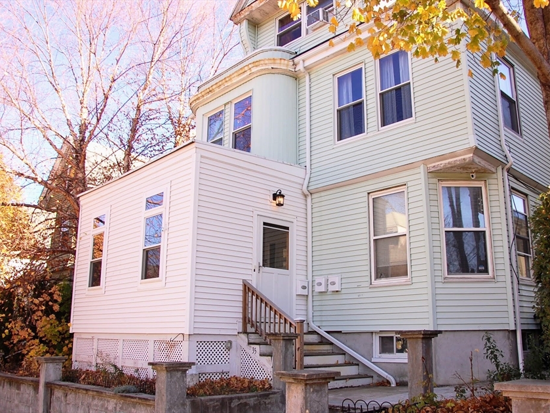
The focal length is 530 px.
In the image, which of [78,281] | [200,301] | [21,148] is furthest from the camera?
[21,148]

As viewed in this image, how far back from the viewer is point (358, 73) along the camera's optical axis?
11.4m

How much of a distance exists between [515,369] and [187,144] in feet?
21.1

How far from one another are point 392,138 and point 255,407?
221 inches

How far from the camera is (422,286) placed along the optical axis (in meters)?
9.20

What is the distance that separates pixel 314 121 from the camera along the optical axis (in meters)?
12.0

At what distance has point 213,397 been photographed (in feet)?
23.9

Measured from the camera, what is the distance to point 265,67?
40.8 ft

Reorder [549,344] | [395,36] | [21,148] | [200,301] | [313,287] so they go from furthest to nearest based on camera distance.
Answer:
[21,148] → [313,287] → [200,301] → [395,36] → [549,344]

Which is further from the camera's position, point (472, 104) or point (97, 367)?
point (97, 367)

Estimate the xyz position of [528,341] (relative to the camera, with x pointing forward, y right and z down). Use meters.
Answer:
(9.36, 4.52, 2.40)

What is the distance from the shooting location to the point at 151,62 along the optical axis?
19.4 m

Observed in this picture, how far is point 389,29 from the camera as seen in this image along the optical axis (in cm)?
768

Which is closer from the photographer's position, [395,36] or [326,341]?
[395,36]

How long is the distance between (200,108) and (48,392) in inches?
314

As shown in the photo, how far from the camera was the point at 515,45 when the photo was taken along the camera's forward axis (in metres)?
10.9

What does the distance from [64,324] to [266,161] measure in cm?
725

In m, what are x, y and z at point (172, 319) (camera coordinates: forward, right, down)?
(9.29, -1.78, 1.95)

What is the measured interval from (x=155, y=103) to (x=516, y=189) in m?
14.2

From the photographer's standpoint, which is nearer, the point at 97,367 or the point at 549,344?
the point at 549,344

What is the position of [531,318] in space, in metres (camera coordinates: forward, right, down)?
(9.60, 4.70, 2.05)

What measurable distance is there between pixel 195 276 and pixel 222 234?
1.02 metres

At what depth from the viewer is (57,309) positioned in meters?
14.0
